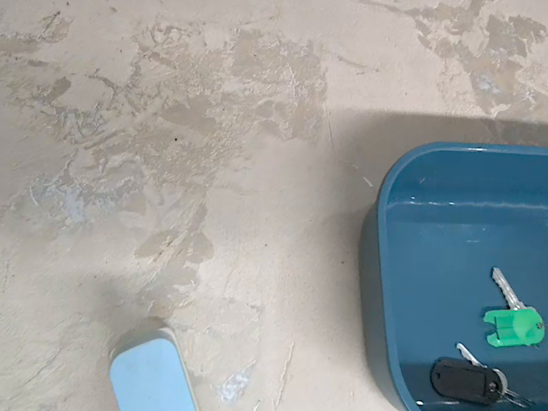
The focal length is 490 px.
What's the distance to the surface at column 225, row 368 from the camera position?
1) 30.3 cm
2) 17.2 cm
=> 1)
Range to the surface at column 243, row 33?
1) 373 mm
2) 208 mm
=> 1)
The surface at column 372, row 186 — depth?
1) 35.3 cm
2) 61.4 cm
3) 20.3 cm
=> 1)
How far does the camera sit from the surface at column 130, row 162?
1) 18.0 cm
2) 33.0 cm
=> 2)
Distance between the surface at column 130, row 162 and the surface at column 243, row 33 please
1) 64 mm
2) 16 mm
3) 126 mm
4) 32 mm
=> 3)
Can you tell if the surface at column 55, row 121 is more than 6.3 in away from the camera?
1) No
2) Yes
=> 2)
